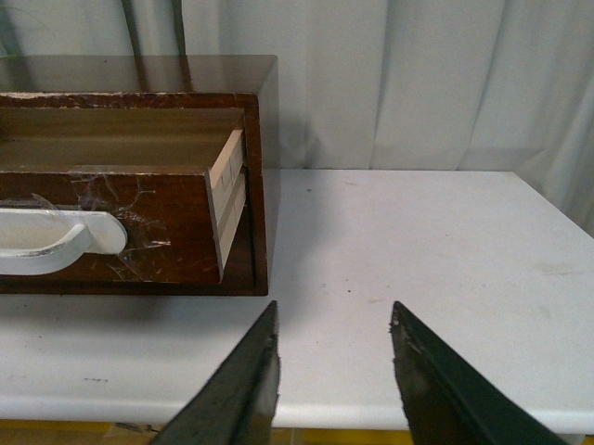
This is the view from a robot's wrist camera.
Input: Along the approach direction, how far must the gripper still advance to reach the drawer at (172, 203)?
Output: Approximately 107 millimeters
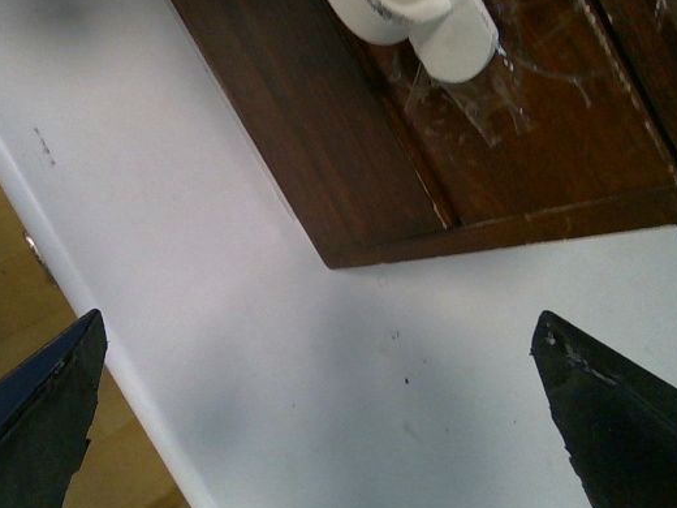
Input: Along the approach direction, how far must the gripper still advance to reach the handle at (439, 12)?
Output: Approximately 87 millimeters
